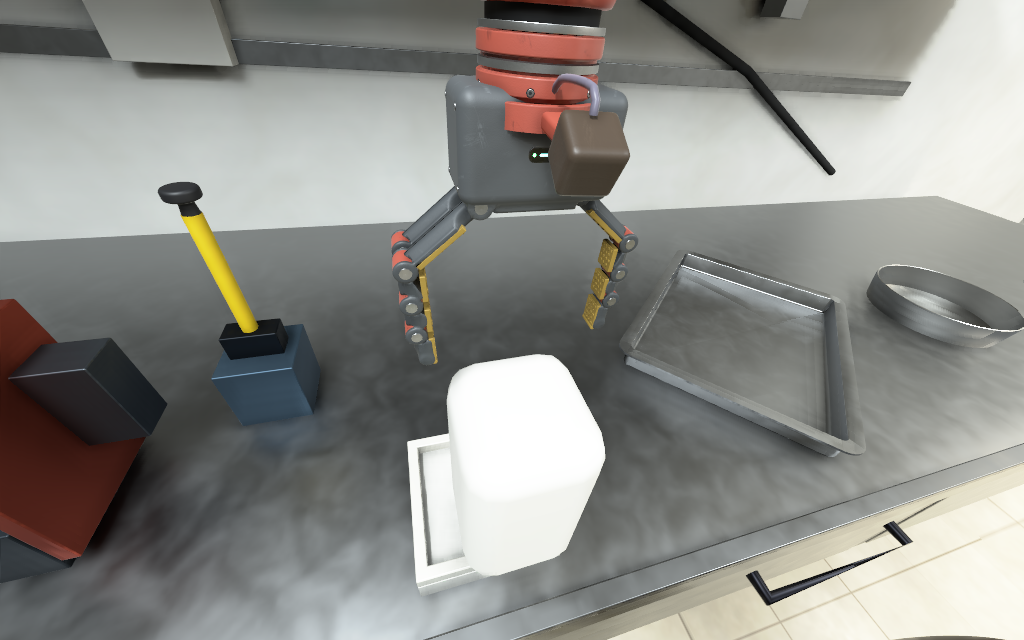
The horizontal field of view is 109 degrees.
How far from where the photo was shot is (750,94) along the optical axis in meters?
1.31

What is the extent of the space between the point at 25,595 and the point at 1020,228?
2.89m

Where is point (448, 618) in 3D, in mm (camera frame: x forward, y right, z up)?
(400, -70, -328)

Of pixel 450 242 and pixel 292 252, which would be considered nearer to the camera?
pixel 450 242

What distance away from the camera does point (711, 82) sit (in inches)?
48.50

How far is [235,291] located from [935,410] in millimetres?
1192

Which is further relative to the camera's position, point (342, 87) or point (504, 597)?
point (342, 87)

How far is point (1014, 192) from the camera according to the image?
2.11 metres

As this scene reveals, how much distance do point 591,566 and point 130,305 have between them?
998mm

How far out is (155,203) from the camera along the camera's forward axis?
1.04 meters

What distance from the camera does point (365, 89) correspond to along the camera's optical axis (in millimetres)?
1001

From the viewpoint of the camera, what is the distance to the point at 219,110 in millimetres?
948

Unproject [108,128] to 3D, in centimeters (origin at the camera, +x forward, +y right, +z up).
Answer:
(91.3, -101.1, 48.0)

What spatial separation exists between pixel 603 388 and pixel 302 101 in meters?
1.07

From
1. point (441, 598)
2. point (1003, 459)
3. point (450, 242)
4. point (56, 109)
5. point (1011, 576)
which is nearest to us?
point (450, 242)

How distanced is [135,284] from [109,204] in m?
0.42

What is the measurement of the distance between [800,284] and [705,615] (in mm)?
1042

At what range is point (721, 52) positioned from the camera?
3.806 ft

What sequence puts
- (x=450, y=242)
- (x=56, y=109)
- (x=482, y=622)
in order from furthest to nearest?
(x=56, y=109), (x=482, y=622), (x=450, y=242)

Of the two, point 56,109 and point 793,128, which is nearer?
point 56,109

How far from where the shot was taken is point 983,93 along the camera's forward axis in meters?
1.59

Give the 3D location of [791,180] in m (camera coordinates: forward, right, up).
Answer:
(1.609, 1.234, 0.616)

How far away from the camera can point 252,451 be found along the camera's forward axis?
1.745 feet
